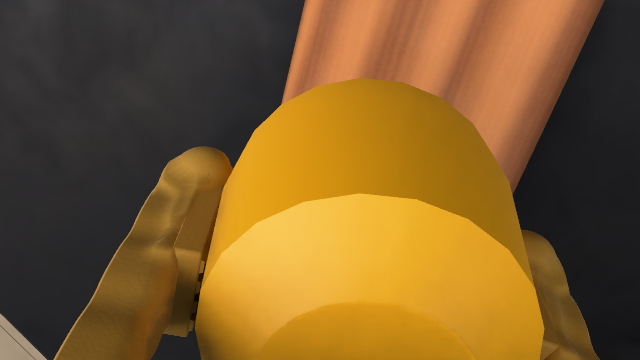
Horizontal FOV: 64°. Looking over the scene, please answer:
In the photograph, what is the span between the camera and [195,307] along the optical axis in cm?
10.2

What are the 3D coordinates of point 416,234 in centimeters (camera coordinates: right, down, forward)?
(1.4, 0.8, 7.5)

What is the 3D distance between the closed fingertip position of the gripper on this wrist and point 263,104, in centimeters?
21.5

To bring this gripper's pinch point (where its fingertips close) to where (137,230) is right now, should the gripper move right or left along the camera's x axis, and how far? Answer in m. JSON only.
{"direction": "left", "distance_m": 0.045}

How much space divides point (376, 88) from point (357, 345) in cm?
5.8

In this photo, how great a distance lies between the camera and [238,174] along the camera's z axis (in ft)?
0.34

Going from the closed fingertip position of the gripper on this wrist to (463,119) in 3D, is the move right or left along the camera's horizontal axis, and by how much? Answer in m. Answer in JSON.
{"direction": "right", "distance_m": 0.023}

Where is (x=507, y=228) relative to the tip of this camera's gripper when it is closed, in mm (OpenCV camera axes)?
(22, -8, -49)

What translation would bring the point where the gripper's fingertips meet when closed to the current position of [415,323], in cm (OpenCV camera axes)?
(0.4, 0.5, -6.1)

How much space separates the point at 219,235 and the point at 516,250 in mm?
51

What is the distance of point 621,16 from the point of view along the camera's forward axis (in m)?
0.30

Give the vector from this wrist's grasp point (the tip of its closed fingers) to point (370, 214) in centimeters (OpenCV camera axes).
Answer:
(-0.2, -1.1, -5.9)

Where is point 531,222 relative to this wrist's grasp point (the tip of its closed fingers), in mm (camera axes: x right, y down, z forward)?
(138, 14, 223)

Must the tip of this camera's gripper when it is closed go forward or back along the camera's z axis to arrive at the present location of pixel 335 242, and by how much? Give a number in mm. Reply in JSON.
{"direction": "back", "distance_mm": 59}

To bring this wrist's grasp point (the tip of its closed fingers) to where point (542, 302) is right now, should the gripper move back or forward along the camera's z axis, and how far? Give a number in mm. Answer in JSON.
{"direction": "back", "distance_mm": 24}

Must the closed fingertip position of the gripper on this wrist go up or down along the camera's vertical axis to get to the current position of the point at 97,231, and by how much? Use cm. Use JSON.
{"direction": "down", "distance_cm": 2.3}

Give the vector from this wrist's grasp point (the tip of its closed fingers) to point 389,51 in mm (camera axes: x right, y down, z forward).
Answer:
(26, -82, 131)

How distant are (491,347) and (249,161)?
57 millimetres

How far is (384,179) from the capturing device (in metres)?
0.08

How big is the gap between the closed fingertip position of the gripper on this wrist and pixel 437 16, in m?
0.16
